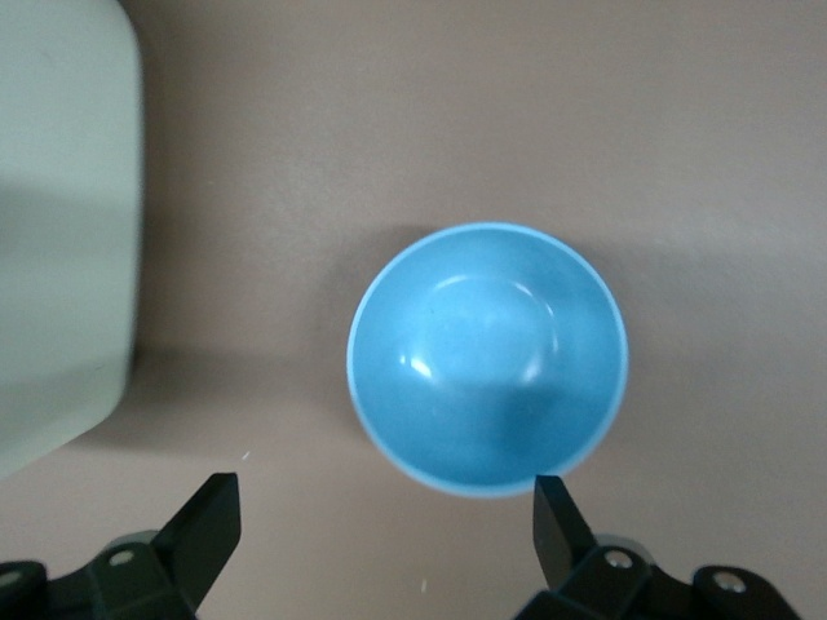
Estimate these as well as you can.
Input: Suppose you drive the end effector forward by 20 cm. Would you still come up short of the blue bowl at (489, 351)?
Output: No
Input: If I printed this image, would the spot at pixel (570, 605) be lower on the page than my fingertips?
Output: Yes
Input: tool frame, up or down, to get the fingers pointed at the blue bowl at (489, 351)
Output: Up
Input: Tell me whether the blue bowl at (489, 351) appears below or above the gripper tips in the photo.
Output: Above
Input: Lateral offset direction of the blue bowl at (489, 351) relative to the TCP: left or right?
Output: Right
